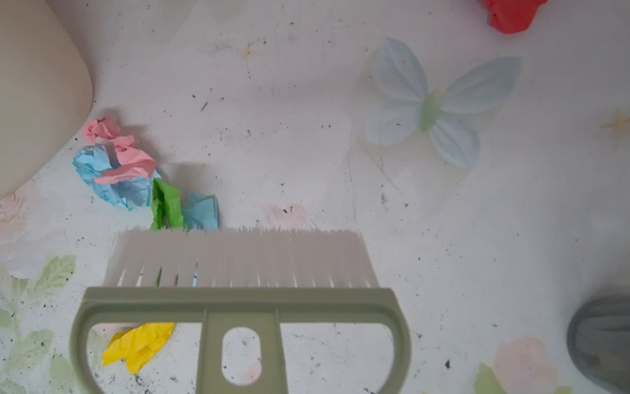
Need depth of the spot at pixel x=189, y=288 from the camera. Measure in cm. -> 11.9 cm
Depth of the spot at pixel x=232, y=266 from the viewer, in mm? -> 135 mm
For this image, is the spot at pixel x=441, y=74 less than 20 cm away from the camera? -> No
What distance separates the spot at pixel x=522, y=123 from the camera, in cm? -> 32.0 cm
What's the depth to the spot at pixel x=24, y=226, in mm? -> 320 mm
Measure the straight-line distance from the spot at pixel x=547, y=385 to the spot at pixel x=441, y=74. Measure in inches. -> 8.9 in
